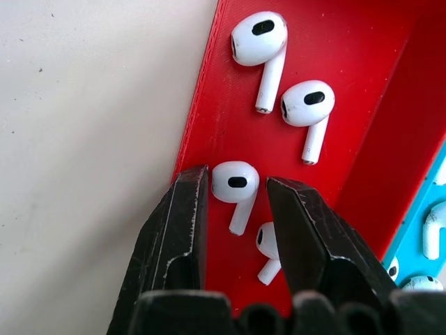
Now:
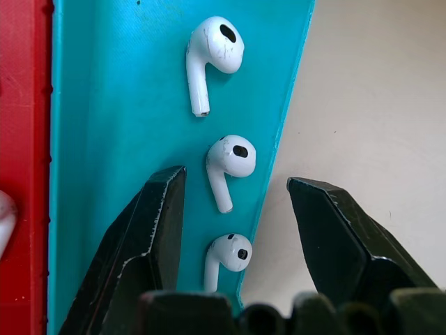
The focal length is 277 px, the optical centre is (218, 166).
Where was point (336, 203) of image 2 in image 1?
on the gripper
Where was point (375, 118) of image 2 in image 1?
out of view
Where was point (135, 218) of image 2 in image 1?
on the gripper
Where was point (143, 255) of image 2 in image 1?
on the gripper
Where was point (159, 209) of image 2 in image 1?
on the gripper
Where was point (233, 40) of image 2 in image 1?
moved
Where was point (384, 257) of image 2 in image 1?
on the gripper
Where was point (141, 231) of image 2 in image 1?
on the gripper
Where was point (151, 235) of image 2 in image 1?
on the gripper
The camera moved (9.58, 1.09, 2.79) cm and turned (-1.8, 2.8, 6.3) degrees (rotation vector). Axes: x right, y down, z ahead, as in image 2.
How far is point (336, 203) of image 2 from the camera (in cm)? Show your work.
In image 1: it moves with the camera, so can't triangulate
Depth by eye ≈ 7.4 cm
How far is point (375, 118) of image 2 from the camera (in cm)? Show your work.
In image 1: out of view, so can't triangulate
Depth by eye ≈ 11.2 cm
